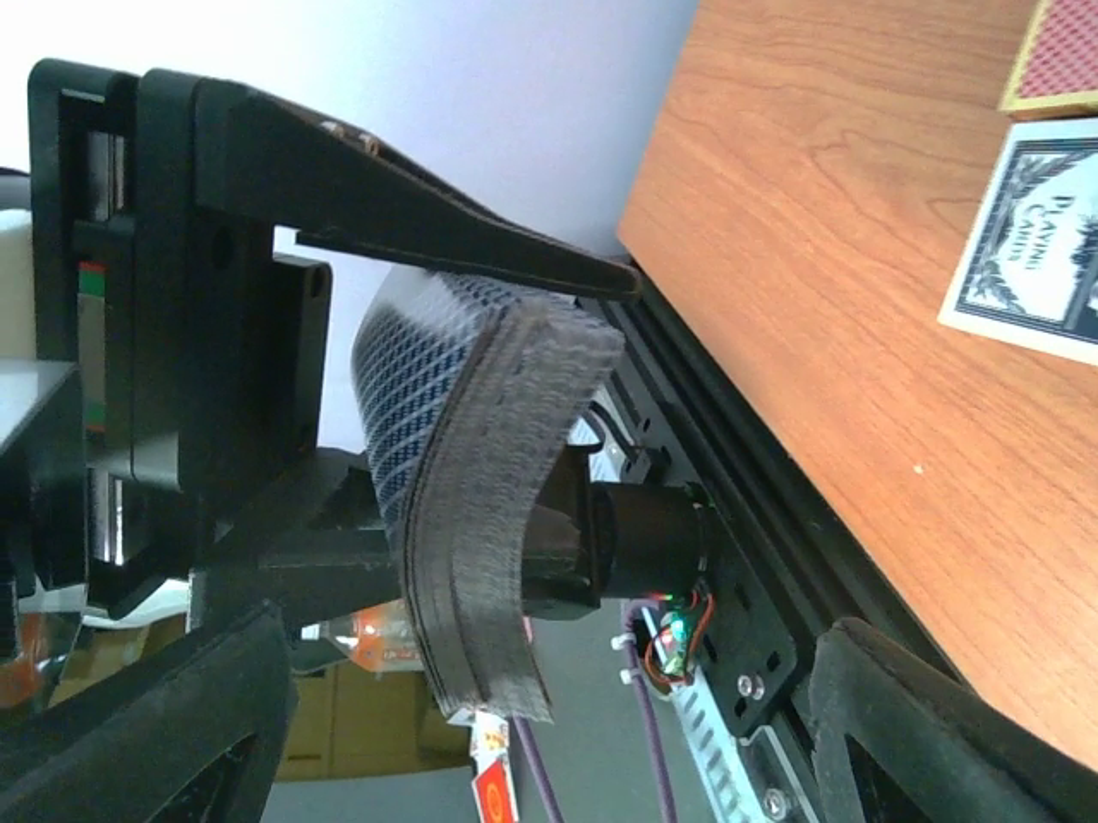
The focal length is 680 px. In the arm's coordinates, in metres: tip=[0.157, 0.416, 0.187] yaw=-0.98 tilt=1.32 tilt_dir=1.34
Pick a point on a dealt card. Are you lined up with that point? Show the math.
Dealt card: at (1023, 290)
Where the gripper would land if lowered straight down: (557, 648)
Gap right in the image: about -0.021 m, after correcting for the viewing angle (in raw pixels, the point is right of the landing spot)
Gap up in the image: about 0.101 m
Image right, in the arm's axes = (cos(yaw), sin(yaw)) = (cos(-0.98), sin(-0.98)) = (0.557, -0.830)
Image up, in the arm's axes = (-sin(yaw), cos(yaw)) = (0.830, 0.557)
Move = gap right * image right + gap up * image up = -0.021 * (0.557, -0.830) + 0.101 * (0.830, 0.557) = (0.072, 0.074) m
New position = tip + move = (0.157, 0.416) + (0.072, 0.074) = (0.229, 0.490) m
Distance to move = sqrt(0.072^2 + 0.074^2) = 0.103 m
Lined up (within 0.02 m)? 0.103 >= 0.02, so no
